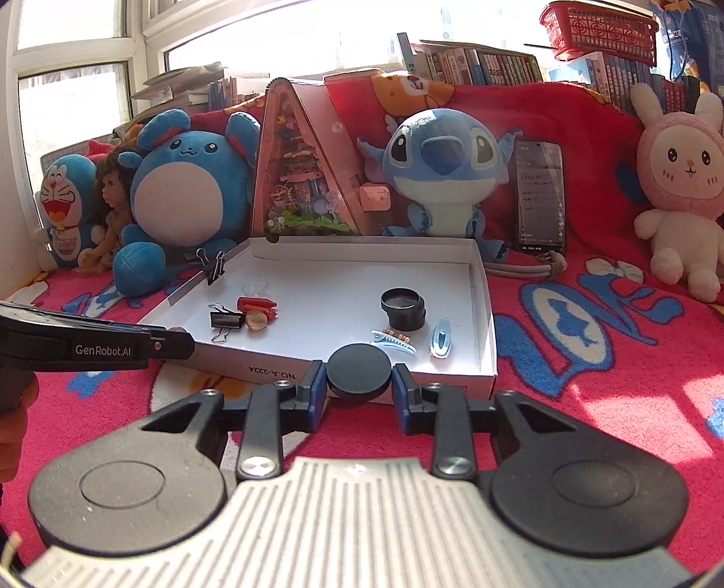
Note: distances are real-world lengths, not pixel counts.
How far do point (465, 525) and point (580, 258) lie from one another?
1.488 ft

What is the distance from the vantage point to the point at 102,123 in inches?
24.55

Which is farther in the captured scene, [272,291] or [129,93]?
[129,93]

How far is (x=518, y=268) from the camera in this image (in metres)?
0.353

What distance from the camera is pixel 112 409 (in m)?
0.217

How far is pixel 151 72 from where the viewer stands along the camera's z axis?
0.698 metres

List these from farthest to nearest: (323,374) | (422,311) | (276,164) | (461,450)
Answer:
(276,164) → (422,311) → (323,374) → (461,450)

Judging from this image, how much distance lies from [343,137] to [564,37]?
40.8cm

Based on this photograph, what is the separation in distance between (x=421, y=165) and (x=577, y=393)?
280mm

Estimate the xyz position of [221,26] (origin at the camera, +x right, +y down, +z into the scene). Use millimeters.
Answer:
(-352, -678, 623)

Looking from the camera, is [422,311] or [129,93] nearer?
[422,311]

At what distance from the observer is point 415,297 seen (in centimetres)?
29.4

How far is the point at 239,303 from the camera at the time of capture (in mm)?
335

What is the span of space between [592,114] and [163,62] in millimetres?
1041

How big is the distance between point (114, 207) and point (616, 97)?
2.817 ft

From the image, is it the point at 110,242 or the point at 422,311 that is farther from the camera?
the point at 110,242

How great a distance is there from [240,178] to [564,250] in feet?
1.535

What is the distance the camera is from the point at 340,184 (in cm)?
39.6

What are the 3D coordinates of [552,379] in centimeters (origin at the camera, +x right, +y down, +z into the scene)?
(14.8, 7.0, 21.9)

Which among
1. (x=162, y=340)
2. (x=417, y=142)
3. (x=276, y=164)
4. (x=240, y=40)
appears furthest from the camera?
(x=240, y=40)

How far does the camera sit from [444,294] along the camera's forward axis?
0.337m

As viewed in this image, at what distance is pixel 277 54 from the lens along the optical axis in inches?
25.39

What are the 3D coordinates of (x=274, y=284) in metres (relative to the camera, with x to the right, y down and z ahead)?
(-0.096, -0.003, 0.385)
